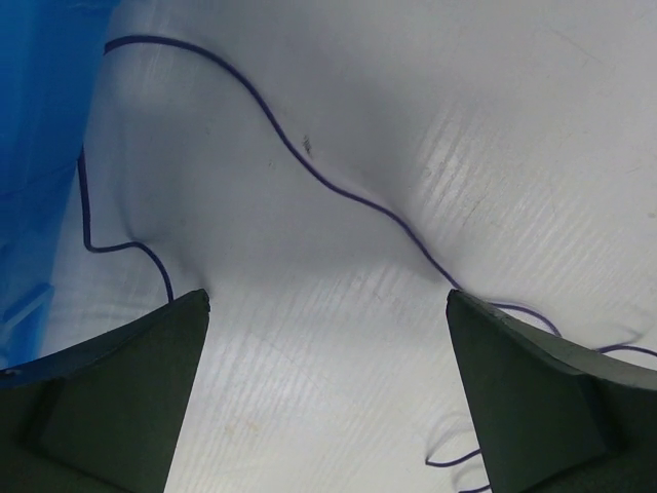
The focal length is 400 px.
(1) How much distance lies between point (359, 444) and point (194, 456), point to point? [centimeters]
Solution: 7.8
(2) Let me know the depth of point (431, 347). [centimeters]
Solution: 16.9
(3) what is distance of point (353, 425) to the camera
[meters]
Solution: 0.185
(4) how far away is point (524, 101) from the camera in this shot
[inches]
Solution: 5.0
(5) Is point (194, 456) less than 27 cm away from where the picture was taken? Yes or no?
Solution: Yes.
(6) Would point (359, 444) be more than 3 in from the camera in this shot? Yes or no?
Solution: Yes.
